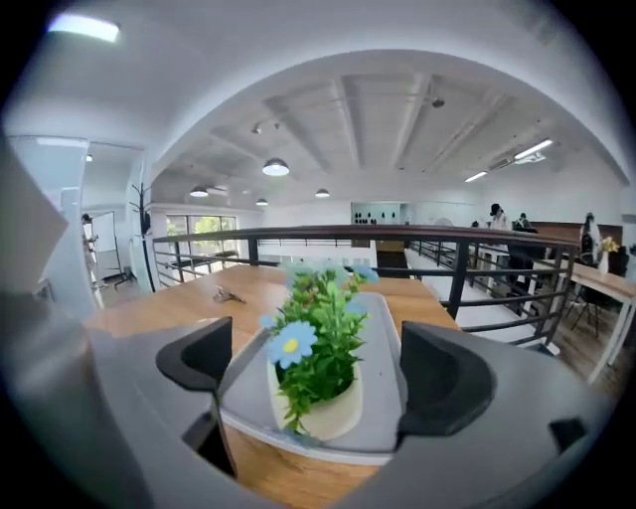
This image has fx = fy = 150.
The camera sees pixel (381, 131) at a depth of 3.60 meters.
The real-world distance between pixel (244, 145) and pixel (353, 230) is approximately 4.82 meters.
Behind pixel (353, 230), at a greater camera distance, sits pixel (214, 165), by 3.57 meters.
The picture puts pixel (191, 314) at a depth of 0.36 meters.
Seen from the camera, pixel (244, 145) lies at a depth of 3.73 meters.
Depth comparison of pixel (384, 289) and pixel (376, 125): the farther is pixel (376, 125).
